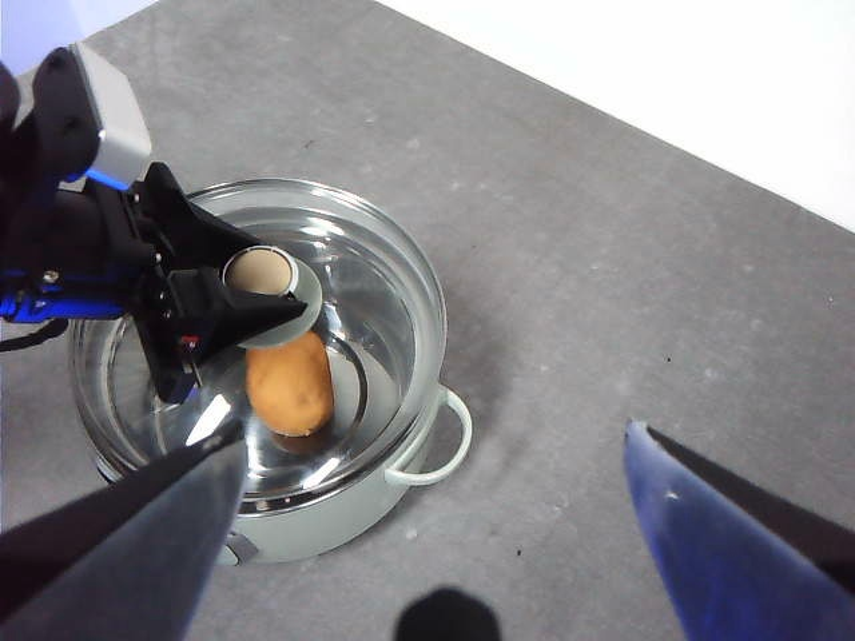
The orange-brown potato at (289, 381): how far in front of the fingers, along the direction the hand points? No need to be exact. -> 26 centimetres.
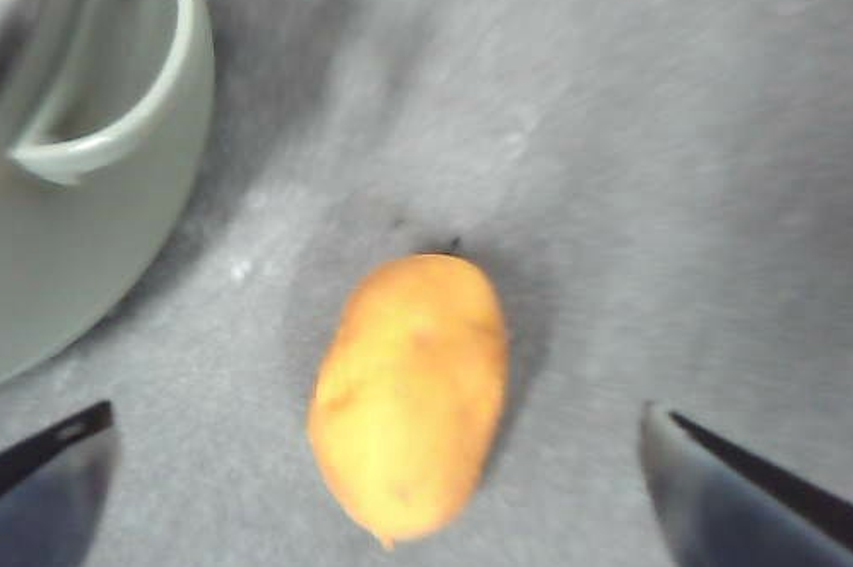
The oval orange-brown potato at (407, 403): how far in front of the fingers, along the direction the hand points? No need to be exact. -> 9 centimetres.
